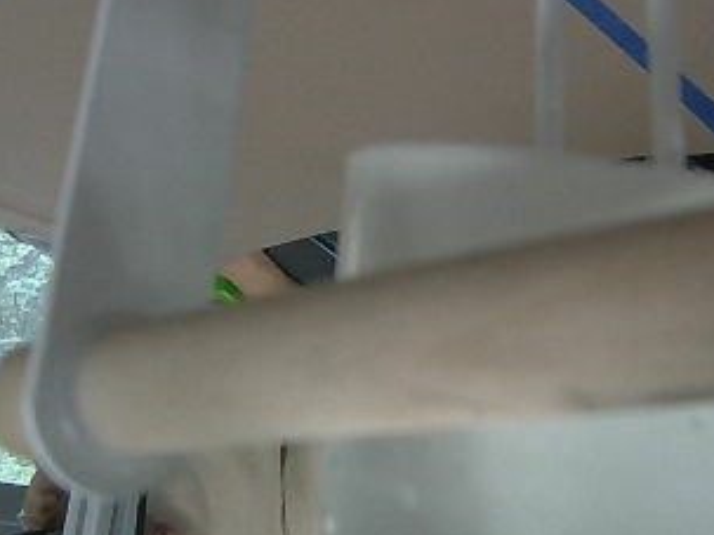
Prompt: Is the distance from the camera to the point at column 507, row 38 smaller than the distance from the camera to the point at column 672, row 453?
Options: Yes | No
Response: No

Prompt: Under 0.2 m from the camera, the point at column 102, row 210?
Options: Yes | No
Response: Yes

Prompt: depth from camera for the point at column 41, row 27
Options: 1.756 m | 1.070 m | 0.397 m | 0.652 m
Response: 0.397 m

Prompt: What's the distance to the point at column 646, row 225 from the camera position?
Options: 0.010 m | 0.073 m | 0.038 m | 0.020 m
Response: 0.073 m

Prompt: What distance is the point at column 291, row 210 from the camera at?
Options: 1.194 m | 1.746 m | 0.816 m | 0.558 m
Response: 0.558 m

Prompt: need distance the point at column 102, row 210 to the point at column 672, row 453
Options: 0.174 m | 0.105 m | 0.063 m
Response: 0.063 m

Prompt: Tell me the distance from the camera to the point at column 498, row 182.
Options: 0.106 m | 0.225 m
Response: 0.106 m

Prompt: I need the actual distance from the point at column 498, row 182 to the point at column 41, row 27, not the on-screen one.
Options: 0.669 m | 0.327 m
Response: 0.327 m

